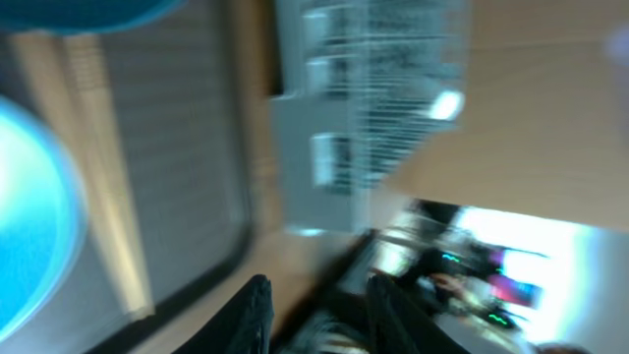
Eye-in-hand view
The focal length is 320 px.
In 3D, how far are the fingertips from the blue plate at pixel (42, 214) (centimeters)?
Roughly 14.7 cm.
